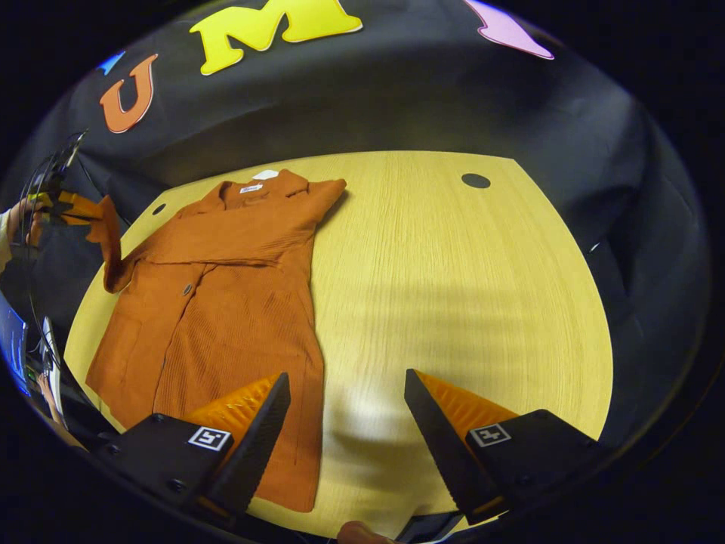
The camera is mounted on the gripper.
<question>depth from camera for the garment near column 224, row 302</question>
<answer>The garment near column 224, row 302 sits about 10.2 inches away.</answer>
<question>Point column 242, row 418 from the garment near column 224, row 302, distance?</question>
<answer>It's about 8.4 inches.</answer>
<question>How much farther from the viewer is point column 435, row 115 than point column 448, row 227?</question>
<answer>Around 2.3 inches, I think.</answer>
<question>Tell me if point column 436, row 190 is farther away than point column 258, row 289. Yes or no?</question>
<answer>yes</answer>
<question>What's the distance to point column 242, row 418 from the camera position?</question>
<answer>About 3.2 inches.</answer>
<question>Depth reading at point column 389, row 391?</question>
<answer>The camera is 7.5 inches from point column 389, row 391.</answer>
<question>How far away does point column 223, row 169 sit from the point where this was shot?</question>
<answer>21.1 inches or so.</answer>
